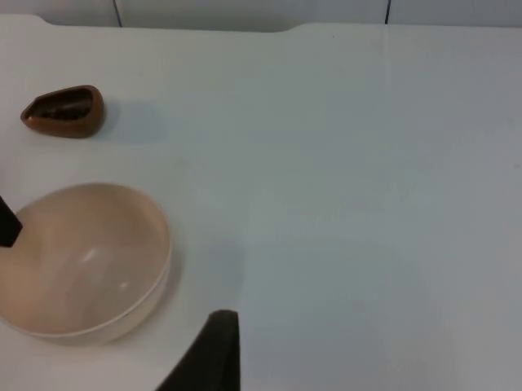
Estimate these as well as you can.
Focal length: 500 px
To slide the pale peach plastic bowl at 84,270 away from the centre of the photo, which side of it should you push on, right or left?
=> Right
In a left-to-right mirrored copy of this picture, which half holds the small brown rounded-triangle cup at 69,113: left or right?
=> Right
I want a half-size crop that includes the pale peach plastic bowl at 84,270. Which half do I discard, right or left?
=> Right
